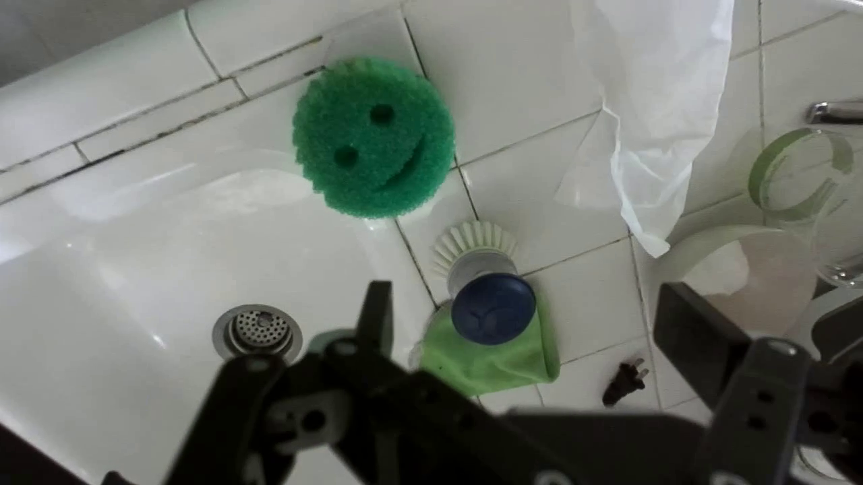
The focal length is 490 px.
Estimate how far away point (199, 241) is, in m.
0.570
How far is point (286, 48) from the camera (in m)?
0.303
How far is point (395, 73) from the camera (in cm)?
28.4
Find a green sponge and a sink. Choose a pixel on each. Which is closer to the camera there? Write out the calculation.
Green sponge: at (377, 141), depth: about 29.8 cm
Sink: at (168, 283), depth: about 59.1 cm
Compare the depths: 29.8 < 59.1
Closer to the camera: green sponge
